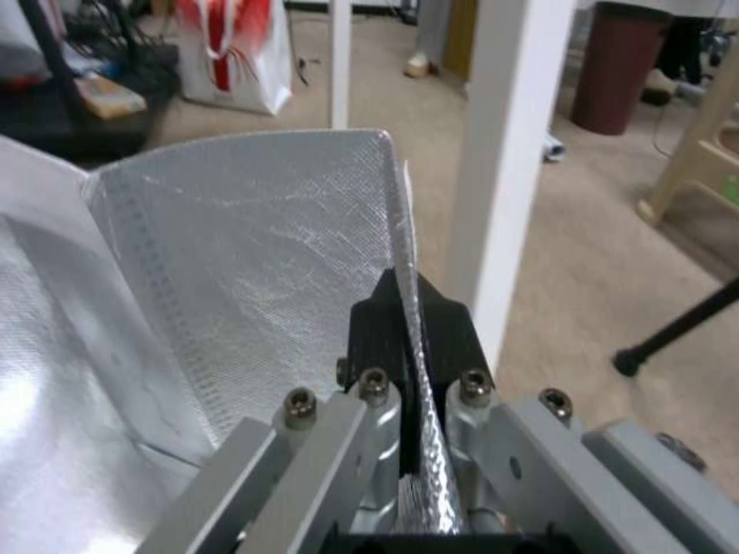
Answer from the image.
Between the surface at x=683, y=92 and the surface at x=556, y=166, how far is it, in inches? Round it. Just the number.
48
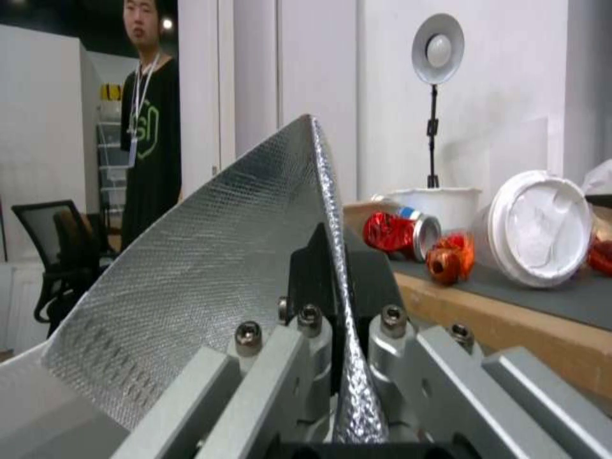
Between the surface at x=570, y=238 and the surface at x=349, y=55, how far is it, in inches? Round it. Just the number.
55
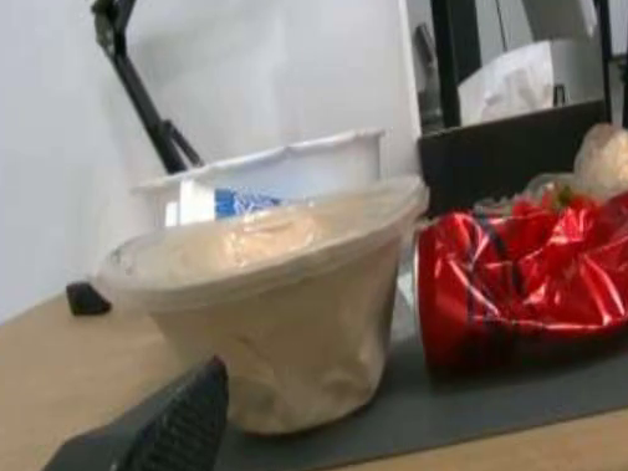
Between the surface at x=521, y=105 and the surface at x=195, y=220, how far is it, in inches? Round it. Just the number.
19
